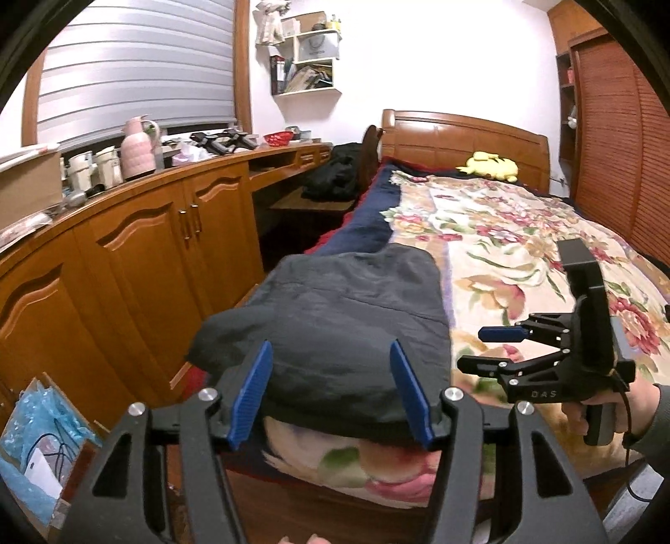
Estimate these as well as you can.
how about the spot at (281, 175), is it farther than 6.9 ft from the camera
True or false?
False
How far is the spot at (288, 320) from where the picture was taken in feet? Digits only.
0.7
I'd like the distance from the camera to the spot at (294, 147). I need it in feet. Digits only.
4.5
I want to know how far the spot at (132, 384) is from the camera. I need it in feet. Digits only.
1.8
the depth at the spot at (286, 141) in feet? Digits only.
5.3
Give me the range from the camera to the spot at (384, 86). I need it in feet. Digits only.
5.4
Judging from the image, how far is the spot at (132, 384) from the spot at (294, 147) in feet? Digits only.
4.7
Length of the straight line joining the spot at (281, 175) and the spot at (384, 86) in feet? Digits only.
4.2
